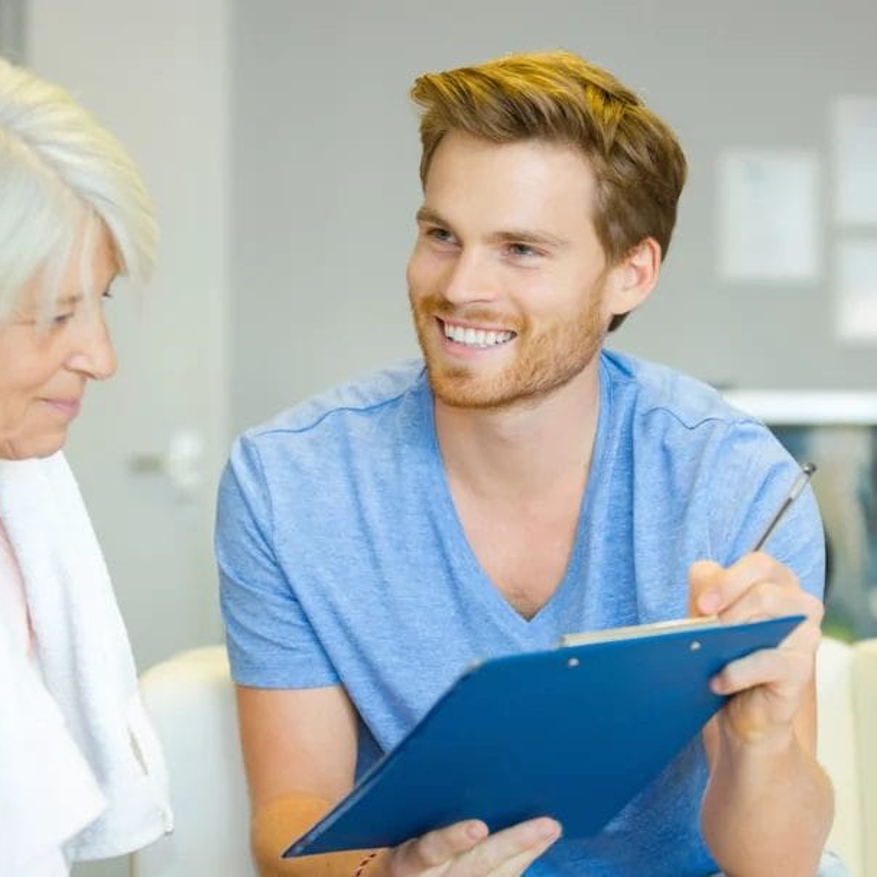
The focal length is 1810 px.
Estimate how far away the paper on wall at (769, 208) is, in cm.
423.8
